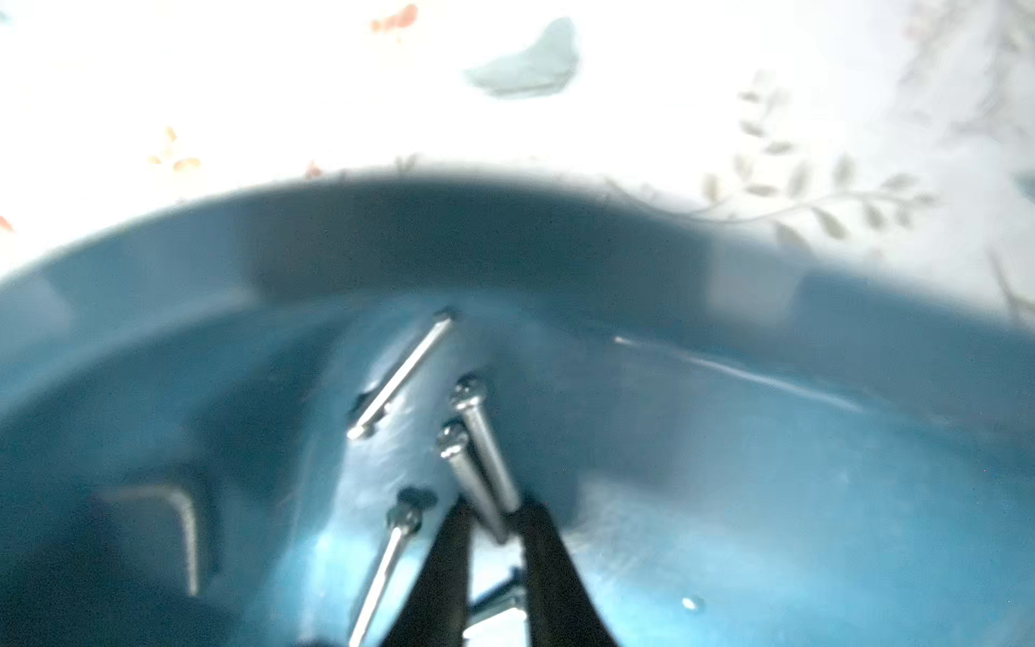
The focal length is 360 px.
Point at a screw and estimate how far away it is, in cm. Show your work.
Location: (469, 392)
Edge pixels: (461, 380), (520, 505)
Span in the image = sqrt((520 - 461)**2 + (505 - 380)**2) = 138 px
Real span ~ 3.5 cm
Distance = focal length * real span / span in the image = 360 * 3.5 / 138 = 9.1 cm
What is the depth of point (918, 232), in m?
0.085
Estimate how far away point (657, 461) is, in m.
0.094
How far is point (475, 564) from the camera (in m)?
0.099
